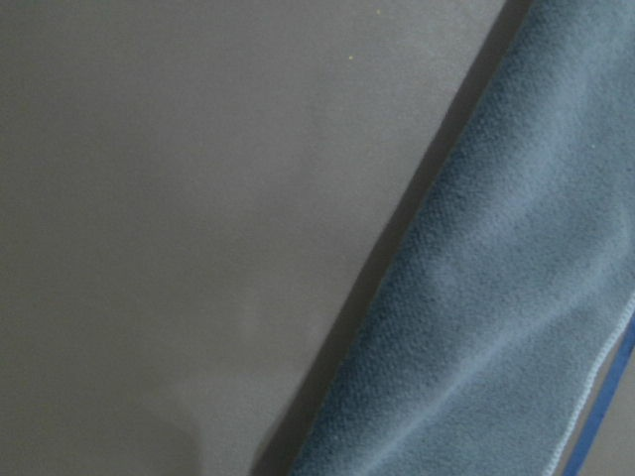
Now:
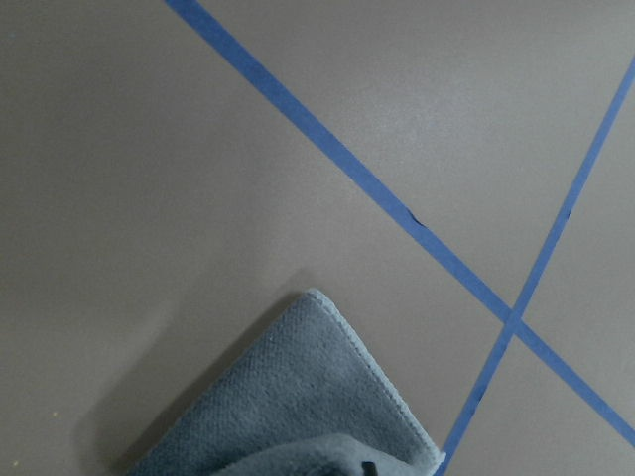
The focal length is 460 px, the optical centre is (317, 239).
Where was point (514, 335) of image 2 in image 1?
out of view
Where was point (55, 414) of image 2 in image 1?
[374, 16]
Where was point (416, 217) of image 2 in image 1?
out of view
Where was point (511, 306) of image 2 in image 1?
out of view
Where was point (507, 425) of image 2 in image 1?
out of view
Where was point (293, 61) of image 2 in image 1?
out of view
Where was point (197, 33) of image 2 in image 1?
out of view
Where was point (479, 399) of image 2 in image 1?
out of view
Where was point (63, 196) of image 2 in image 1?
out of view
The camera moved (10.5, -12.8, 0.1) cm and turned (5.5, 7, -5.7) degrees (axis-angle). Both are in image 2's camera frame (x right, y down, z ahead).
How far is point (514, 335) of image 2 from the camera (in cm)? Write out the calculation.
Match in image 1: out of view, so can't triangulate
Estimated depth: about 28.2 cm
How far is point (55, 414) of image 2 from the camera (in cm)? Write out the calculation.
Match in image 1: (374, 16)
Lens distortion: small
Corrected for the turn = (374, 16) rotated by (-5.5, -7, 5.7) degrees = (335, 74)
Shift in y = 74 - 414 = -340 px
Pixels from centre = 74 - 239 = -165 px
Depth = (focal length * move down - pixels from centre * move ahead) / shift = (460 * (-12.8) - (-165) * 0.1) / (-340) = (-5888 - (-16.5)) / (-340) = -5871.5 / (-340) = 17.3 cm
